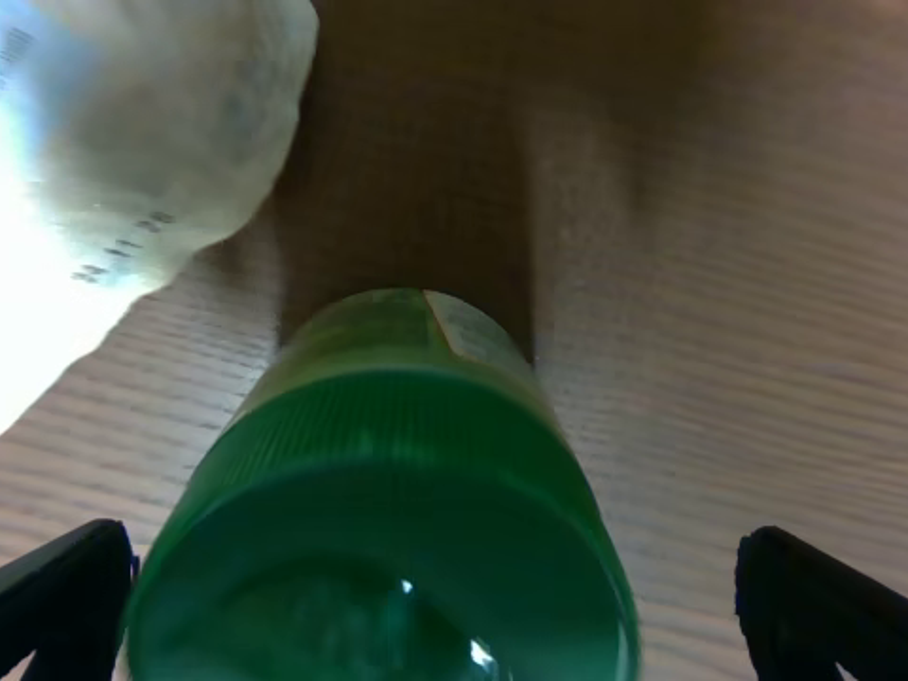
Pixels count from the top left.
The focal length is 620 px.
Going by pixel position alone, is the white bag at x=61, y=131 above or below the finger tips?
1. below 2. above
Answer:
2.
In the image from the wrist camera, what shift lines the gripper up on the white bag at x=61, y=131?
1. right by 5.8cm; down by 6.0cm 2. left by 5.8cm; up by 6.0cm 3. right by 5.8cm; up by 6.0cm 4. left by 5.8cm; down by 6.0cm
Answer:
2.
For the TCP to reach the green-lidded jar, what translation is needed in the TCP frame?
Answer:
Left by 0.5cm; up by 1.9cm; back by 1.7cm
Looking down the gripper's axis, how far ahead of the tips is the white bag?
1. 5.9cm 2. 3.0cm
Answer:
2.
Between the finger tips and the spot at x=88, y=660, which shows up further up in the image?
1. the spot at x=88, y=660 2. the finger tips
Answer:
2.
